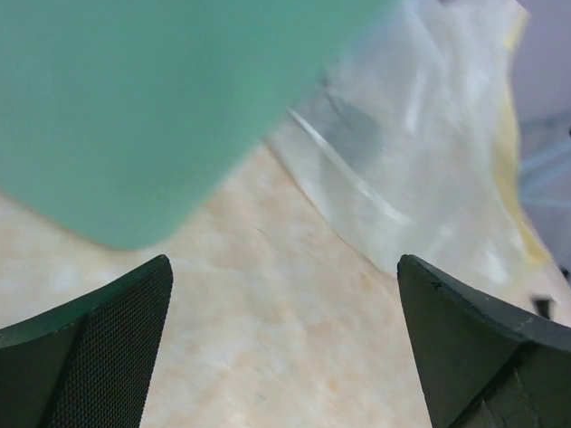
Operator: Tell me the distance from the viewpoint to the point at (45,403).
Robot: 7.1 centimeters
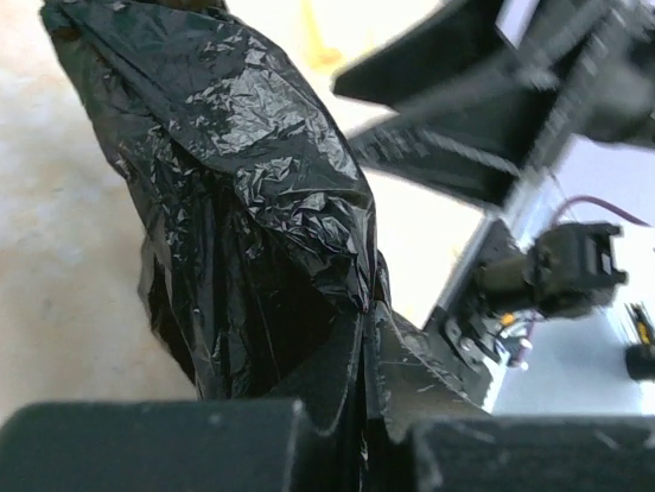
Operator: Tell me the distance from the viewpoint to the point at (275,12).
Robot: 43.4 centimeters
